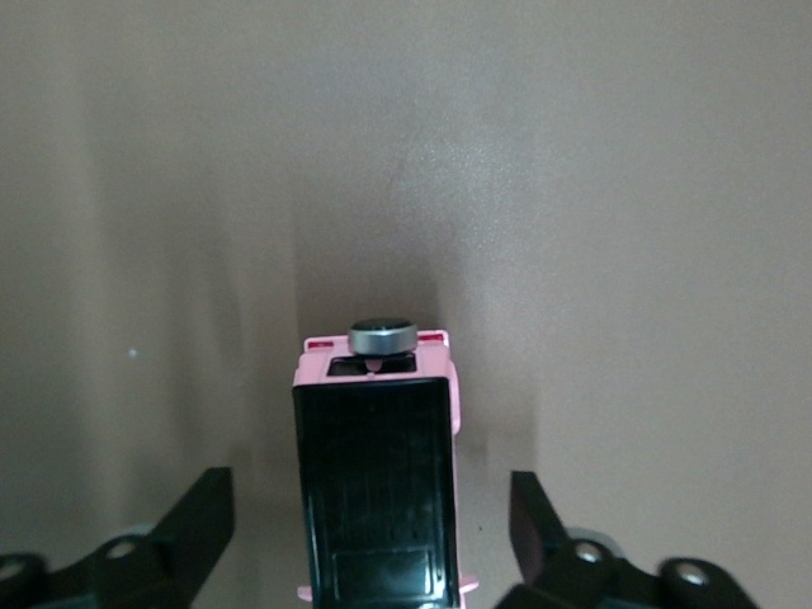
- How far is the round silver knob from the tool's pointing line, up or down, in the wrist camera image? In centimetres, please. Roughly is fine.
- 5 cm up
